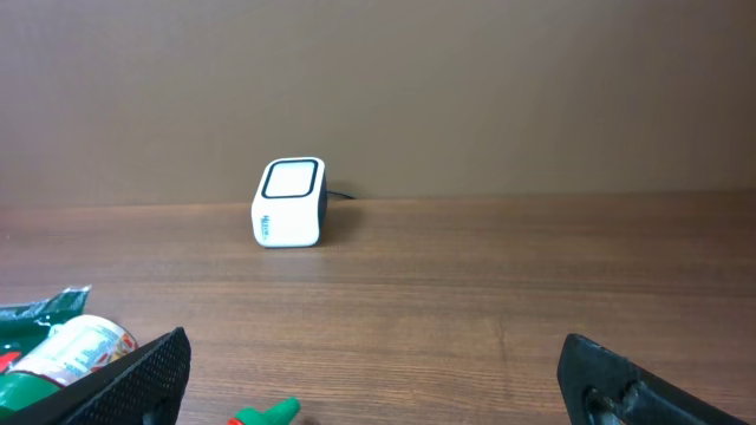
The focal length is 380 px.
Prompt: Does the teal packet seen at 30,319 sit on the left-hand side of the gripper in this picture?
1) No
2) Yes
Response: 2) Yes

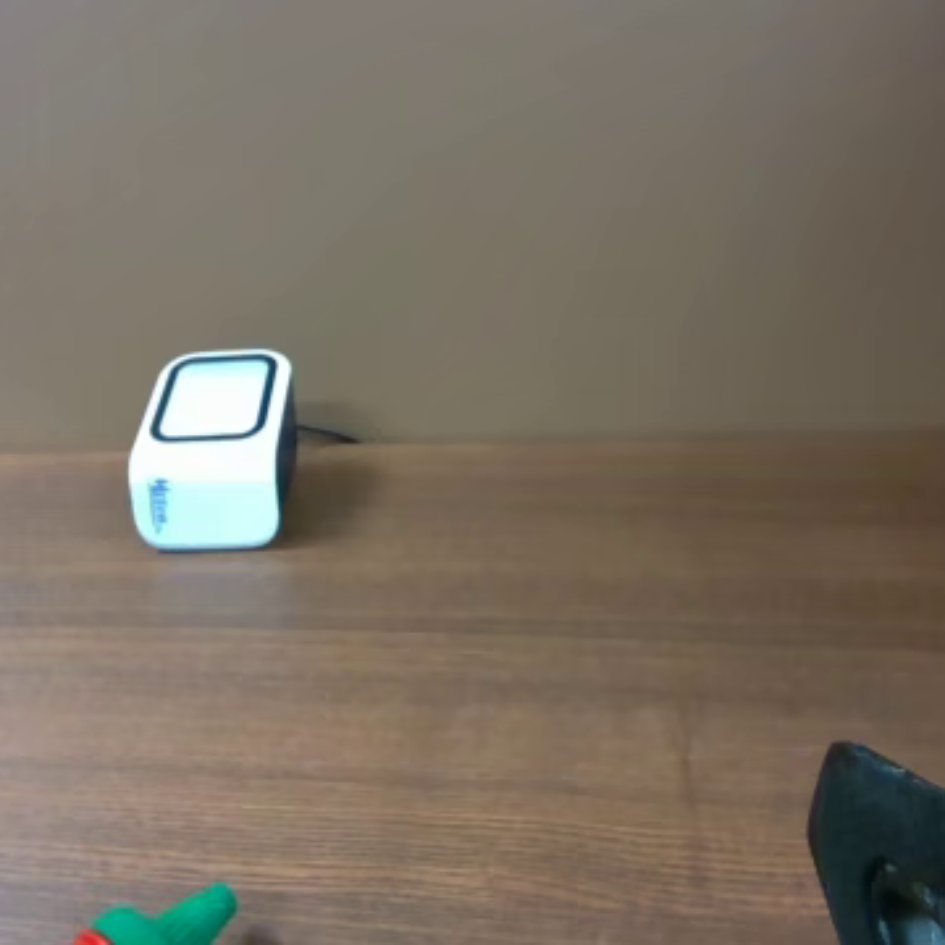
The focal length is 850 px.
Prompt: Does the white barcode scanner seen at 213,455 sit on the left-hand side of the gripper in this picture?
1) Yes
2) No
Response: 1) Yes

